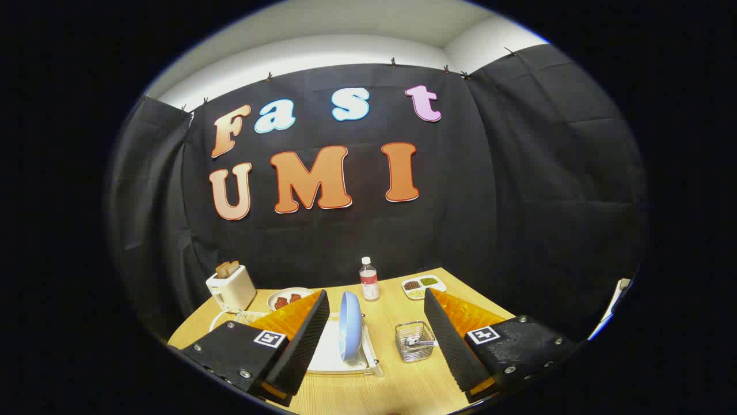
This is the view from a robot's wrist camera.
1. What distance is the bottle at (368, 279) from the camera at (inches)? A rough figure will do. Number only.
23
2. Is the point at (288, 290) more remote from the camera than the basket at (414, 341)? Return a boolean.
True
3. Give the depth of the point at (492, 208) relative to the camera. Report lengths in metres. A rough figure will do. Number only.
0.82
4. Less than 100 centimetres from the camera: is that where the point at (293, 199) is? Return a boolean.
True
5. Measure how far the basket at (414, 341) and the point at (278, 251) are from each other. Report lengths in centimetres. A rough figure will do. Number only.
69
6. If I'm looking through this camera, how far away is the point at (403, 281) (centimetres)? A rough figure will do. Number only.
69
